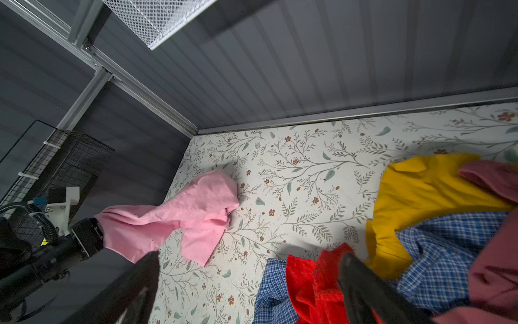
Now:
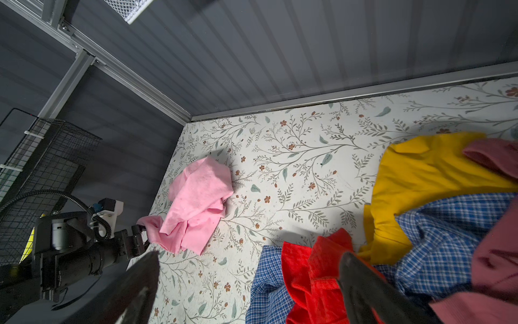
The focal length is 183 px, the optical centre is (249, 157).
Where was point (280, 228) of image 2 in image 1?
[284, 242]
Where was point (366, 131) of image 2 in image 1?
[367, 149]
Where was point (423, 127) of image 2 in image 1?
[422, 146]
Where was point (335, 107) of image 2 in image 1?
[338, 125]
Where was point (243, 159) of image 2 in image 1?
[248, 172]
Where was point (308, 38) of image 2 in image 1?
[312, 62]
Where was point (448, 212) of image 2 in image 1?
[445, 229]
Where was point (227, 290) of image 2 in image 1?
[231, 303]
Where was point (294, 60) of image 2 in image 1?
[299, 82]
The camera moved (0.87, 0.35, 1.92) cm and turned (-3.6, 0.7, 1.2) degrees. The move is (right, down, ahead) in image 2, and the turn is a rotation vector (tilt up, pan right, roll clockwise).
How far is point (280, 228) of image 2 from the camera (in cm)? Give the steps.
Same point in image 1: (284, 242)
Lens distortion: small, but non-square pixels can throw off triangulation
Depth by eye ≈ 38.5 cm
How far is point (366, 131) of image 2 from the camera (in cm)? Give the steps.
Same point in image 1: (367, 149)
Lens distortion: small
With the camera's turn undone = (367, 149) rotated by (3.6, -0.7, -1.2) degrees = (364, 135)
Disparity in y = 135 − 131 = 4 px, too small to triangulate
Depth by eye ≈ 35.8 cm
